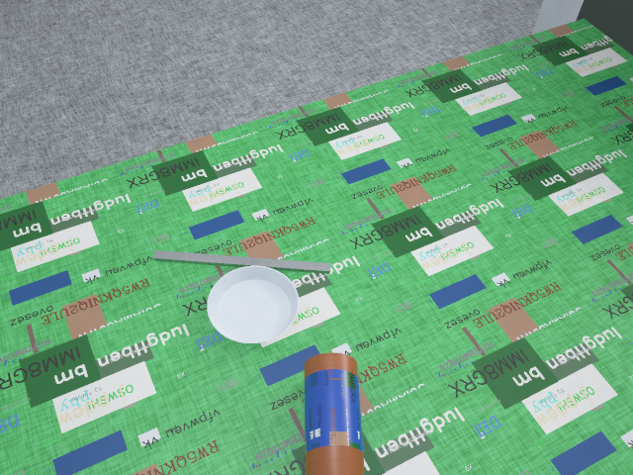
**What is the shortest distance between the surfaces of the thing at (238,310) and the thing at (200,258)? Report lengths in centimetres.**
About 1.2 centimeters

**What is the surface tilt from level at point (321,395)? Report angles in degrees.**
About 24°

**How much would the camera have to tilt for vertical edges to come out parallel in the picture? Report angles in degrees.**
About 51°

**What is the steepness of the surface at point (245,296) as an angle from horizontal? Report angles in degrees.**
About 0°

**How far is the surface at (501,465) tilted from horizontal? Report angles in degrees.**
About 0°

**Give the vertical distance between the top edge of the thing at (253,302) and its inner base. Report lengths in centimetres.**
About 1.2 centimeters

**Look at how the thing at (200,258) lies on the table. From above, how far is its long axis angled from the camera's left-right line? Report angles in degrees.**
About 4°

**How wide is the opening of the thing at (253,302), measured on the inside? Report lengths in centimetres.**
About 8.2 centimeters

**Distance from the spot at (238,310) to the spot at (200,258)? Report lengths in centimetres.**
About 7.2 centimeters

